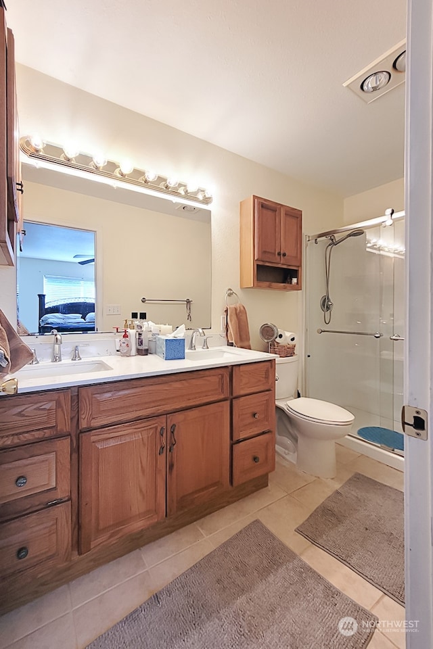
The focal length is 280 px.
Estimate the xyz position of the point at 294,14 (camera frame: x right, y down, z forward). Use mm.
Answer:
(345, -1369, 1224)

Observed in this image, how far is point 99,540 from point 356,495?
1.48m

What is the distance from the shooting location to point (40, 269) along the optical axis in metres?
1.51

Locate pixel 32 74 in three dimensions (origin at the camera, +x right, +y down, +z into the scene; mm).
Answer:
(-990, -1342, 1488)

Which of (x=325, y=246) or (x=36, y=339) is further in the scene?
(x=325, y=246)

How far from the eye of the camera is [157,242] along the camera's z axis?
188cm

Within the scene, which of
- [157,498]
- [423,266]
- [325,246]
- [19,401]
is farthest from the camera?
[325,246]

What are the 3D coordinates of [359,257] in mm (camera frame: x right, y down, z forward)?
(1407, -662, 2727)

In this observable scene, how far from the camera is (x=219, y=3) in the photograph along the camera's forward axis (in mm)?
1180

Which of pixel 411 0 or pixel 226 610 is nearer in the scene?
pixel 411 0

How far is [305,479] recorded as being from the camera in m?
1.90

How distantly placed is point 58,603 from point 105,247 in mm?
1689

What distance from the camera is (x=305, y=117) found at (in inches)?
72.6

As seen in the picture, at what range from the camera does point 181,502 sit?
4.63 feet

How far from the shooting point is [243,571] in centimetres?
123

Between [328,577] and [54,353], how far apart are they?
5.52 ft

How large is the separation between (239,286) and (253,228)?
0.46 meters

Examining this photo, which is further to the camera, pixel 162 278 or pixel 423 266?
pixel 162 278

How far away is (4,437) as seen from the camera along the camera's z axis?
39.0 inches

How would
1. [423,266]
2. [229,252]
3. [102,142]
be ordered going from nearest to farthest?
[423,266] → [102,142] → [229,252]

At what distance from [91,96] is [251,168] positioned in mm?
1245

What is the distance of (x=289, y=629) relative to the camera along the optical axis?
1013 mm

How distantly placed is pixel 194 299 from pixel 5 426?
1323mm
